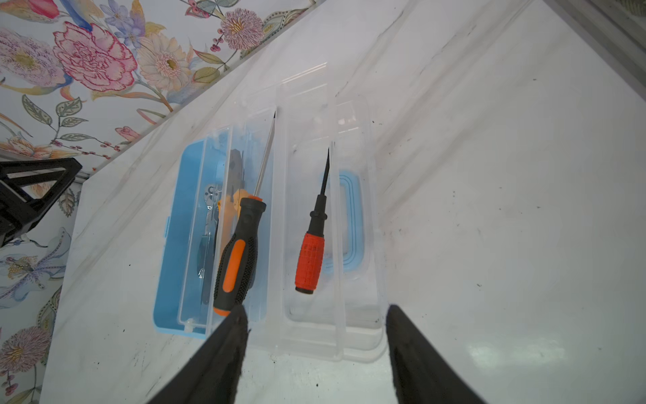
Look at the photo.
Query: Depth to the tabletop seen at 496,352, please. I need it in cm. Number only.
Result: 20.5
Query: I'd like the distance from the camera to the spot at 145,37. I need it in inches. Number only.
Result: 18.2
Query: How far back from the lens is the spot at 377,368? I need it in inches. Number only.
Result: 9.5
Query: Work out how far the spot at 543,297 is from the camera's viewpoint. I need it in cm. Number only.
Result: 20.1
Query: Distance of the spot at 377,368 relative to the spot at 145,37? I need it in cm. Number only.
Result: 66.4
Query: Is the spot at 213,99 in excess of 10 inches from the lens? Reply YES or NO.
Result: YES
